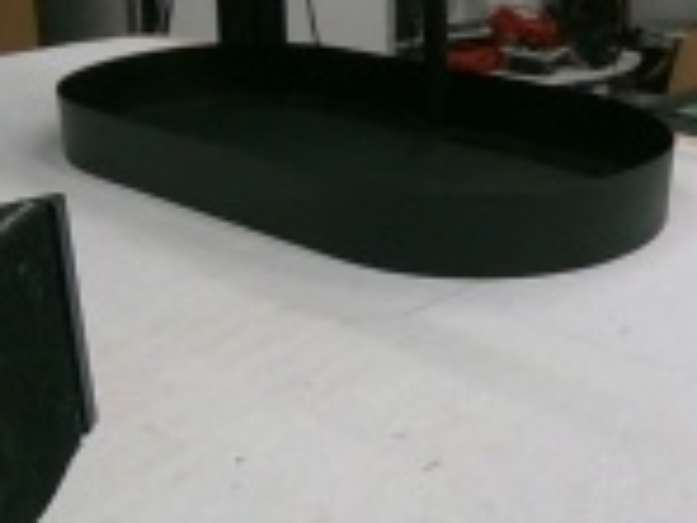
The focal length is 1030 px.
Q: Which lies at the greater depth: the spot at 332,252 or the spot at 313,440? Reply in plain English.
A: The spot at 332,252 is further away.
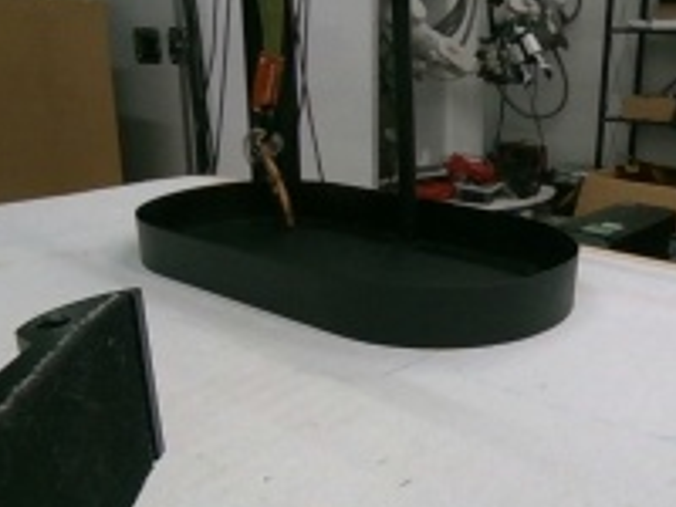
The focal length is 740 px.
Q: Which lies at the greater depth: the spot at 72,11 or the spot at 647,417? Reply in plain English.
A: The spot at 72,11 is further away.
